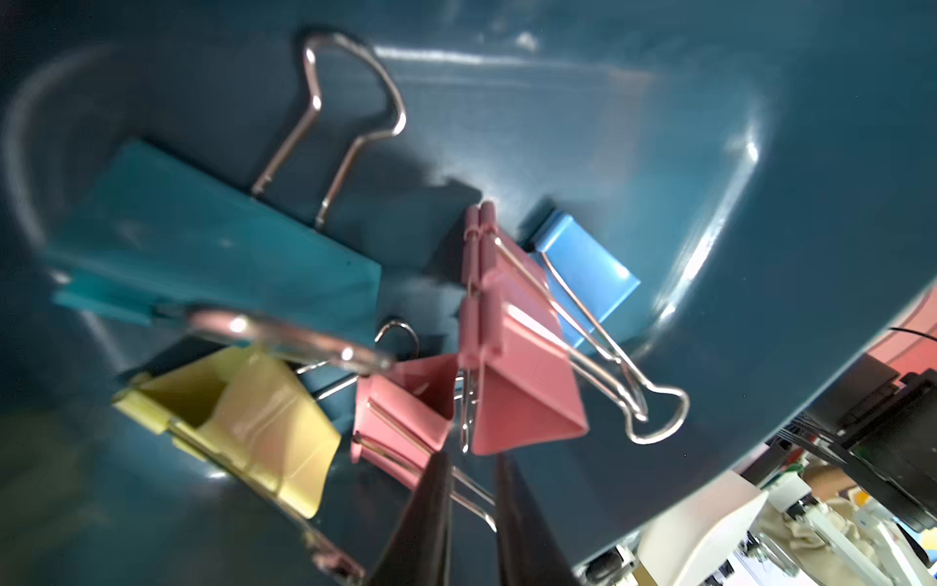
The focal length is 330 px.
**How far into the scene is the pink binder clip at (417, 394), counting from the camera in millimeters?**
110 mm

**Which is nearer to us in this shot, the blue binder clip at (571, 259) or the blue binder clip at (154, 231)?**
The blue binder clip at (154, 231)

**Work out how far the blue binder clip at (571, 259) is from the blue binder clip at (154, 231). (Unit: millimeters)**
102 mm

